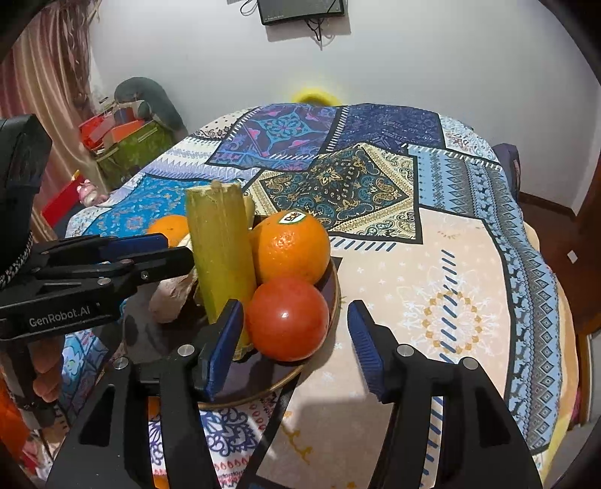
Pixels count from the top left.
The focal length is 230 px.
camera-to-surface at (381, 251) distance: 0.204 metres
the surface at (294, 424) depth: 0.119 metres
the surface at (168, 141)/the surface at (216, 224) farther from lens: the surface at (168, 141)
